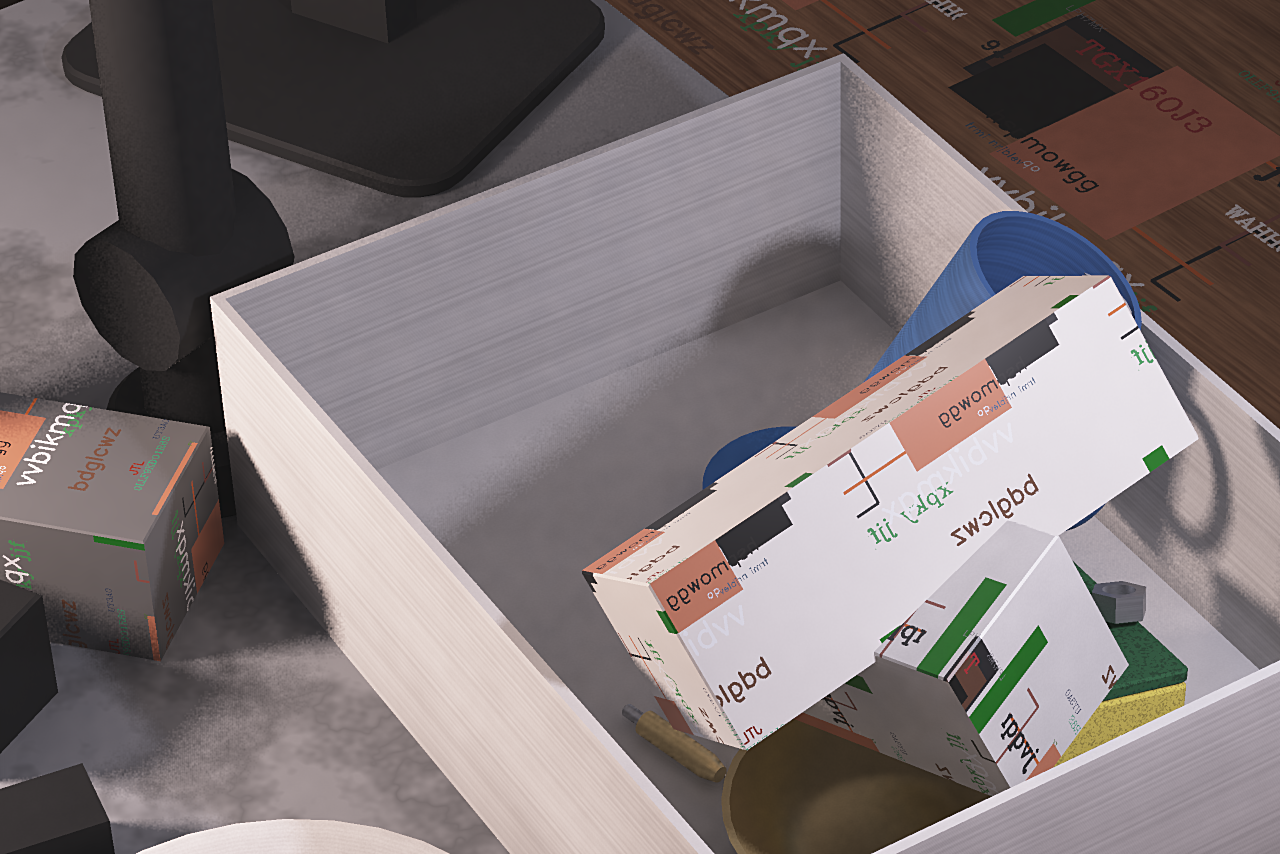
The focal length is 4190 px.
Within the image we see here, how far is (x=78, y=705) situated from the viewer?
1.65 m

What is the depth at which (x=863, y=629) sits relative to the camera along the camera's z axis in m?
1.46

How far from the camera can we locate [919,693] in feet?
4.80

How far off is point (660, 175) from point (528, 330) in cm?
8.5

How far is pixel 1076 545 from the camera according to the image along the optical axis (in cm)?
170.0

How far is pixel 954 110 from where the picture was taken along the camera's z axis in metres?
3.14

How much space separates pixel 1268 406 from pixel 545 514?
48.62 inches

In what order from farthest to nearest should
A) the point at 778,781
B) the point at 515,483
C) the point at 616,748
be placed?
1. the point at 515,483
2. the point at 778,781
3. the point at 616,748

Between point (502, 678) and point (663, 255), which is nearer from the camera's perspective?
point (502, 678)

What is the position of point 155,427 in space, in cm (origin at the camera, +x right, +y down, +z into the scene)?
(-19.4, 0.0, 167.9)

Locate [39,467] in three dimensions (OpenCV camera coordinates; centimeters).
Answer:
(-23.9, 1.6, 166.2)

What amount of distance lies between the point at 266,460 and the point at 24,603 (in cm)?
11.6

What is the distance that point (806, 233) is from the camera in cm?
181.0

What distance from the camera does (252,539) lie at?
171.9 cm

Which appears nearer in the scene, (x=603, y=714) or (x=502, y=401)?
(x=603, y=714)

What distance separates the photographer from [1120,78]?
316.6cm

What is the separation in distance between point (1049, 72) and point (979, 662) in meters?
1.77
